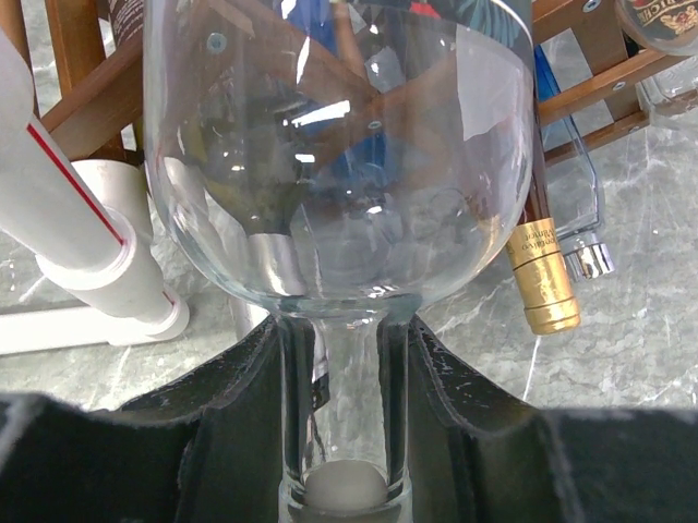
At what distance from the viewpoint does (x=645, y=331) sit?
402 mm

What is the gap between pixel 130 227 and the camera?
0.181 metres

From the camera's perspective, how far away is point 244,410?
3.16 inches

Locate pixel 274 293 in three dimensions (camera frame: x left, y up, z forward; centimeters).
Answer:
(1.6, -0.7, 10.1)

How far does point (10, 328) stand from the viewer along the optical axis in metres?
0.301

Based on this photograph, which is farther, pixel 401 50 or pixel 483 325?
pixel 483 325

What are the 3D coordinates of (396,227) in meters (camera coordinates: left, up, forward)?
(-0.010, 0.007, 0.096)

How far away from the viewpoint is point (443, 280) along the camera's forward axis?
106 mm

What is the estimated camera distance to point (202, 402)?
0.077 m

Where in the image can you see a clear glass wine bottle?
[341, 163]

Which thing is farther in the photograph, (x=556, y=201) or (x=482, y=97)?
(x=556, y=201)

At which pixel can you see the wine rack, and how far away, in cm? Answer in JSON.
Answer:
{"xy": [86, 98], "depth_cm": 16.9}

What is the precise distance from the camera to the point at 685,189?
0.455 metres

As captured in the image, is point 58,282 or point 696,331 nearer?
point 58,282

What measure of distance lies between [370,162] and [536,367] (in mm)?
340

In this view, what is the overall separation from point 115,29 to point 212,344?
0.207 m

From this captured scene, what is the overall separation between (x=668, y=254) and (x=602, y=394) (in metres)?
0.158

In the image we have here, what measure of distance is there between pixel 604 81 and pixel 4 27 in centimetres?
30.4

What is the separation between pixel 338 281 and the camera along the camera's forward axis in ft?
0.321
